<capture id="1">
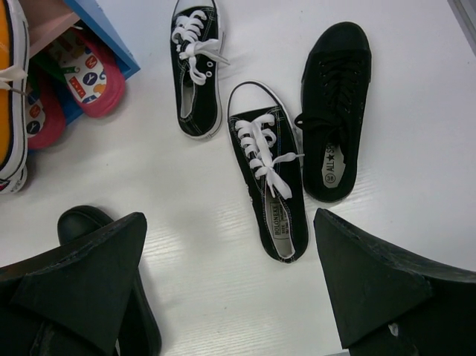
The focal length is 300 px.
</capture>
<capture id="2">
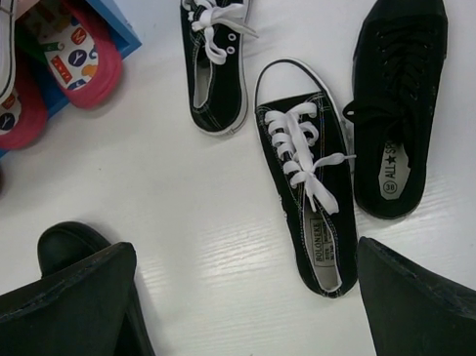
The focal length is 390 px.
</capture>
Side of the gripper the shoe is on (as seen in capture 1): right
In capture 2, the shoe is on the right.
